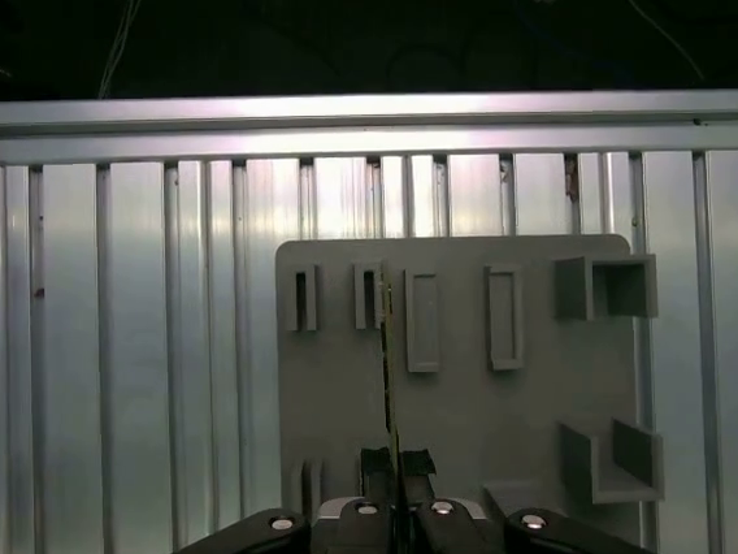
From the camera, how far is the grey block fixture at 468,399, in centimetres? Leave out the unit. 29.7
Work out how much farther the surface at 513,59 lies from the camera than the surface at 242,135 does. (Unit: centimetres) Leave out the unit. 84.4
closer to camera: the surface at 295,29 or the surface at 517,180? surface at 517,180
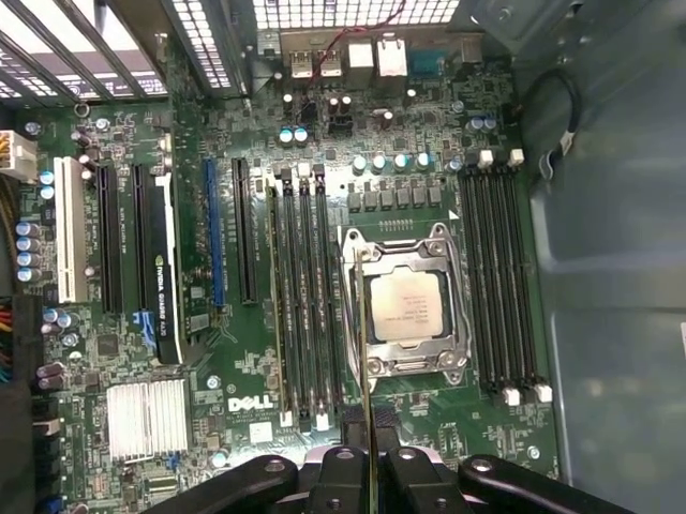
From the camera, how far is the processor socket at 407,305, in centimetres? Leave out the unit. 26.3
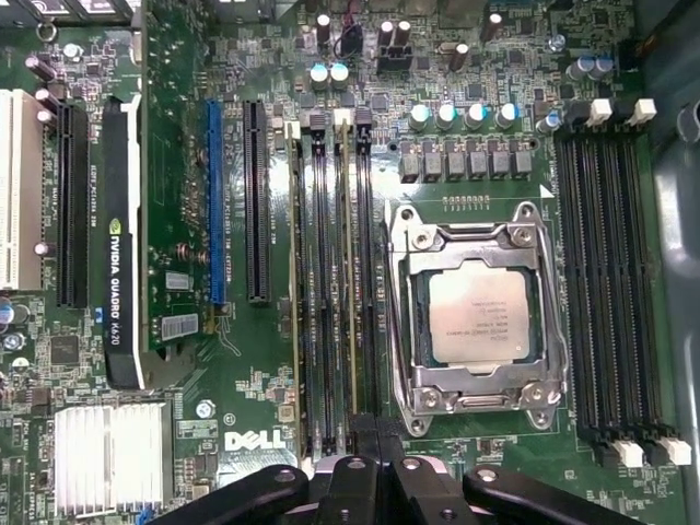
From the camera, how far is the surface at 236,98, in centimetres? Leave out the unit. 20.1
